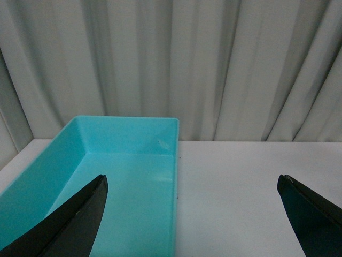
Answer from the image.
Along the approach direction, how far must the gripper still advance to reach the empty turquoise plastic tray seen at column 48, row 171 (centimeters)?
22.4 cm
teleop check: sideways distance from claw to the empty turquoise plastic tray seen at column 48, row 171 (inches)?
left by 9.2 in
